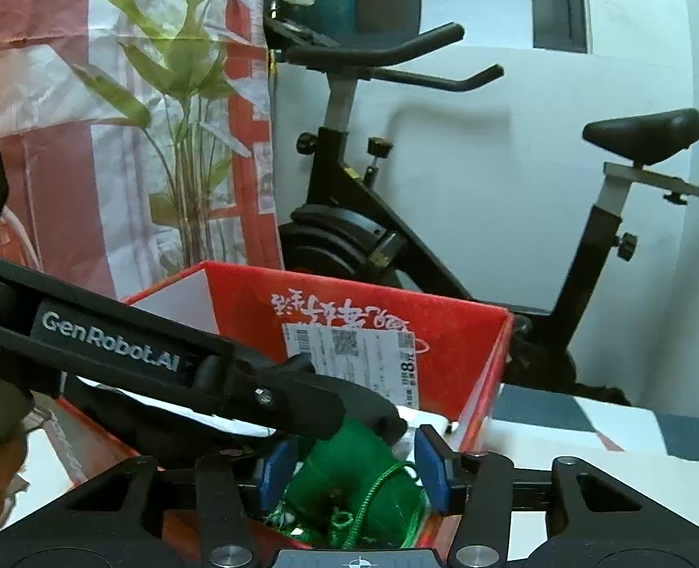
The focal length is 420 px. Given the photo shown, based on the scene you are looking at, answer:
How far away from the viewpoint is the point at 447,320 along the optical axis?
1.004ft

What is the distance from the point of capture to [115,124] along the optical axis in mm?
508

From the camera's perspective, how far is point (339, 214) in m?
0.900

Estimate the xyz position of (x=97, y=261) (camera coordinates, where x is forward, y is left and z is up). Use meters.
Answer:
(0.530, 0.363, 0.042)

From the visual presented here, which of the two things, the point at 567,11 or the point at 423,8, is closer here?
the point at 567,11

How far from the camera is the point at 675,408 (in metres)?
0.631

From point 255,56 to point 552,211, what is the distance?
0.748 metres

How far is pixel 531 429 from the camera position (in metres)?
0.347

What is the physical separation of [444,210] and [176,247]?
27.02 inches

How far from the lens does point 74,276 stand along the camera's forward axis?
19.60 inches

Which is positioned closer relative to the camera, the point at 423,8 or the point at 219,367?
the point at 219,367

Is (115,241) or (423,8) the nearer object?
(115,241)

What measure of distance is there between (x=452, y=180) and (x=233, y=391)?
3.286 feet

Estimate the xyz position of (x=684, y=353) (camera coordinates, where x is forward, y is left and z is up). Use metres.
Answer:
(0.660, -0.697, -0.120)

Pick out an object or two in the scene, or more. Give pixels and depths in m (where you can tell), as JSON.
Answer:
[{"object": "exercise bike", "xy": [378, 207], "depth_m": 0.867}, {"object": "red cardboard box", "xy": [464, 347], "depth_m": 0.305}, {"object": "green cord", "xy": [365, 502]}]

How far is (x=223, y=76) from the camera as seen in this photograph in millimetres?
660

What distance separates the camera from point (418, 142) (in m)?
1.048

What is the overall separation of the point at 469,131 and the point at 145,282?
81.1 centimetres
